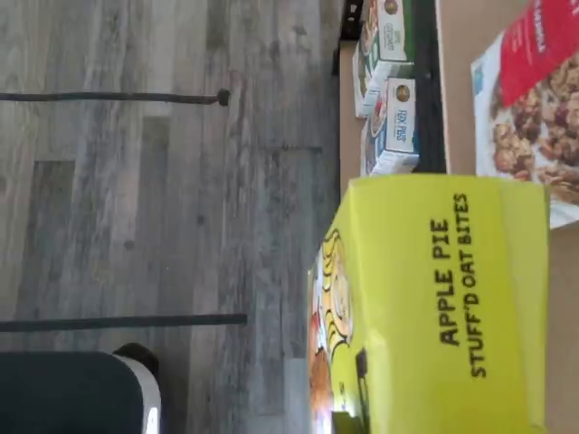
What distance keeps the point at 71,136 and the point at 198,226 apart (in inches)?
12.85

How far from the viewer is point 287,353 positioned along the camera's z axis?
39.56 inches

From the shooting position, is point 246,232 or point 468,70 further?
point 246,232

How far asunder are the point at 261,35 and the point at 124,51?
0.296 m

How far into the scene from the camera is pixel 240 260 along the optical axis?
105.2 cm

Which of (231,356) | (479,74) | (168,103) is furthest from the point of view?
(168,103)

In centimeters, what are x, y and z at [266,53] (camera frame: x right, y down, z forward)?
(-6.7, -37.5, 118.5)

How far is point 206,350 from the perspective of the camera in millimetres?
1002

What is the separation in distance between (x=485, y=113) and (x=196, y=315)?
0.797 meters

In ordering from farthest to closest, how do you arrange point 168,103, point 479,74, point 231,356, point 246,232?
1. point 168,103
2. point 246,232
3. point 231,356
4. point 479,74

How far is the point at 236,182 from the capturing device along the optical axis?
1.099 metres

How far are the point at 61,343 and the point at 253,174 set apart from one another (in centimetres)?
47.8

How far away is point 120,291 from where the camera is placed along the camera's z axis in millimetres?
1030

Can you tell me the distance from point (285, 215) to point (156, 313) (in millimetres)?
307

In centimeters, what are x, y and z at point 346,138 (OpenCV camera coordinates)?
(9.5, -17.1, 105.5)

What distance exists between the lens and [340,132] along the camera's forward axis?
3.472 ft

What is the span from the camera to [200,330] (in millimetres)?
1013

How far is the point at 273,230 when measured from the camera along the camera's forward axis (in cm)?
107.2

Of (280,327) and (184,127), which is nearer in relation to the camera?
(280,327)

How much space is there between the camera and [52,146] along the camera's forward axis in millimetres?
1113

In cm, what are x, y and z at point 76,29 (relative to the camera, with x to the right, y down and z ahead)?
(-48.0, -42.9, 119.4)

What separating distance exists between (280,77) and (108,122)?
37.1 centimetres

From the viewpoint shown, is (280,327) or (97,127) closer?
(280,327)
